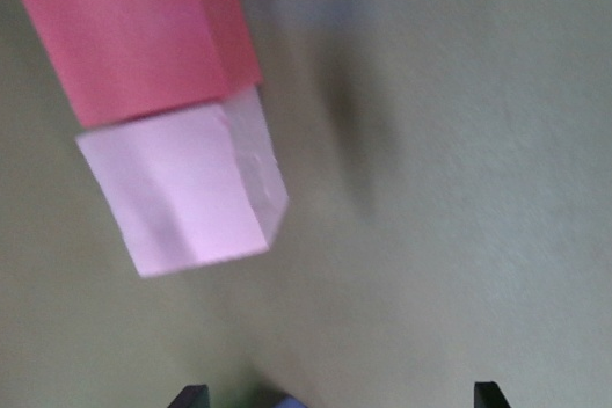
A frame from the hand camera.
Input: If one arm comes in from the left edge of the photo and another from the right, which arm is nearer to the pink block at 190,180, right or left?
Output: Left.
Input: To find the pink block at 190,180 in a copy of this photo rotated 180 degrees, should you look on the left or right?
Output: Right.
